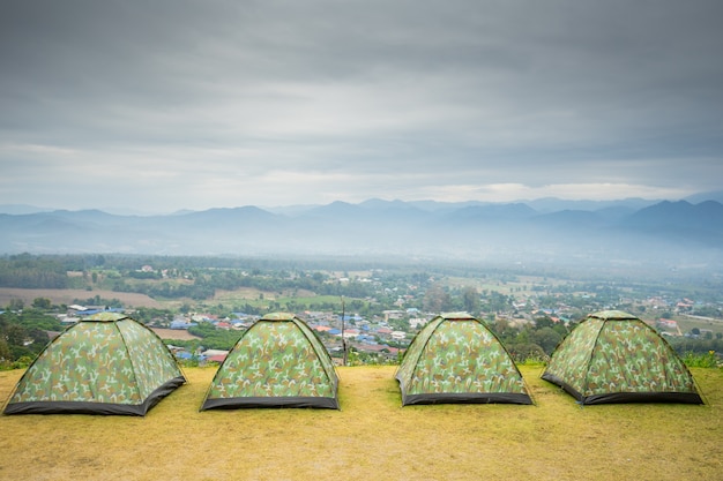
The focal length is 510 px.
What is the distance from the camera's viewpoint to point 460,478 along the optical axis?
22.5 ft

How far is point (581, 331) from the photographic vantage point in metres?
11.1

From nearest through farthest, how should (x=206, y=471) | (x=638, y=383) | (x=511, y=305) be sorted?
(x=206, y=471), (x=638, y=383), (x=511, y=305)

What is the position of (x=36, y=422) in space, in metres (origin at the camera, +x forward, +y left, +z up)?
(8.72, 5.52, -3.10)

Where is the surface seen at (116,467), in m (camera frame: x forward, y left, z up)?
(7.11, 3.40, -3.15)

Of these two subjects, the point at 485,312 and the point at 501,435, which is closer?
the point at 501,435

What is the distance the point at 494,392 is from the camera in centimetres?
998

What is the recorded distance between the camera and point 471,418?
9.25 m

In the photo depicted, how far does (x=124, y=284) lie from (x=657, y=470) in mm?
78172

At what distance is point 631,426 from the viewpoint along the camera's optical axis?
8.84m

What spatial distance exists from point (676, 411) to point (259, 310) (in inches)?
1948

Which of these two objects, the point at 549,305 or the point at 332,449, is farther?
the point at 549,305

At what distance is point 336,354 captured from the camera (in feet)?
52.1

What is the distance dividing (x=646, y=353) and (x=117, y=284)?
76.2 meters

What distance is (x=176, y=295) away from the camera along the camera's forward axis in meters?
68.4

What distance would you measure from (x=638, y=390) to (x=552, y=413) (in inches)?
73.6

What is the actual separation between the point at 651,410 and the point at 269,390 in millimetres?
7180

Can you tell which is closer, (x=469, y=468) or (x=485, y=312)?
(x=469, y=468)

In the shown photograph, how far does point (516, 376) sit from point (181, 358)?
9738 millimetres

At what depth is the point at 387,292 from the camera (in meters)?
78.2

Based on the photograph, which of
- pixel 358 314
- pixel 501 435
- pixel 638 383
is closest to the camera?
pixel 501 435

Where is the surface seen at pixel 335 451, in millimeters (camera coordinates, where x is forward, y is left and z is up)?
(7758, 393, -3194)

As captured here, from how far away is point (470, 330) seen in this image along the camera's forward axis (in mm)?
10422
